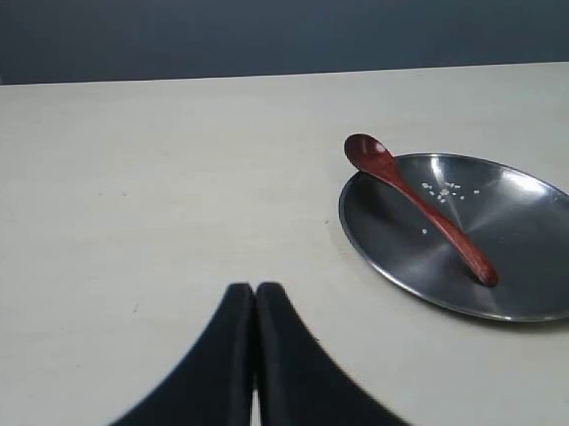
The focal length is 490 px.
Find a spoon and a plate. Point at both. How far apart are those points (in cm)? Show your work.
Spoon: pixel (366, 152), depth ≈ 44.4 cm
Plate: pixel (512, 214), depth ≈ 40.8 cm
Gap in the image plane ≈ 12.3 cm
Depth gap = 44.4 - 40.8 = 3.6 cm
Straight-line distance = √(gap in the image plane² + depth gap²) = √(12.3² + 3.6²) = 12.8 cm
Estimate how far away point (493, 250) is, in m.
0.375
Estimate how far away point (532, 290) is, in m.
0.340
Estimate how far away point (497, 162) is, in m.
0.490
